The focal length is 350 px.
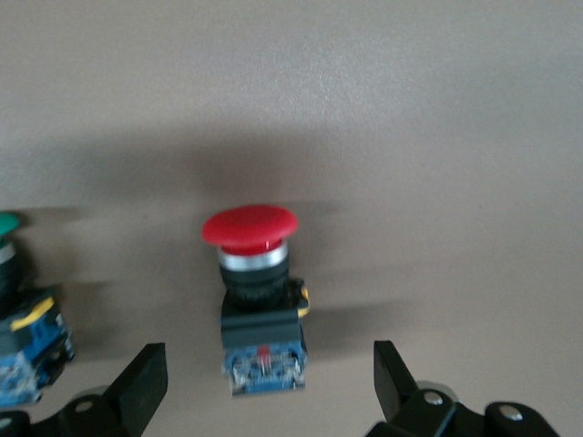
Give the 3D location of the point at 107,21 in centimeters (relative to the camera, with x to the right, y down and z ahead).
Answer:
(-7.4, -7.9, 13.9)

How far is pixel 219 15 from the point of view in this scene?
141mm

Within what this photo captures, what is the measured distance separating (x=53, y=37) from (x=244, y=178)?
9.3 centimetres

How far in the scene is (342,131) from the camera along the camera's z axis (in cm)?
15.7

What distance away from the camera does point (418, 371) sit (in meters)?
0.192

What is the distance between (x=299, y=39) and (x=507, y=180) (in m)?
0.117

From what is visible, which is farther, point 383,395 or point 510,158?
point 510,158

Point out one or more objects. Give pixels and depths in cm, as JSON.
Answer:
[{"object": "red button", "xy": [251, 274], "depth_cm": 14.9}]

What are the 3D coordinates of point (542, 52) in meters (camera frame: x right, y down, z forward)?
(0.110, -0.074, 0.154)

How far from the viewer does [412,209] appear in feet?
0.552

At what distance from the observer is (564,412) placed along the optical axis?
20.7cm

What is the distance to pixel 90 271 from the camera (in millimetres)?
164

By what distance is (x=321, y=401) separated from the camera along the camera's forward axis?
193 mm

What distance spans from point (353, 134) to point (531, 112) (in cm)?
8.3

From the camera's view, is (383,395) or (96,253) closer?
(383,395)

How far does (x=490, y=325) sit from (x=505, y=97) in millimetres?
117

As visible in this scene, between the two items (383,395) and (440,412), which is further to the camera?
(383,395)

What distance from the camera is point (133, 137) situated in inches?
5.93
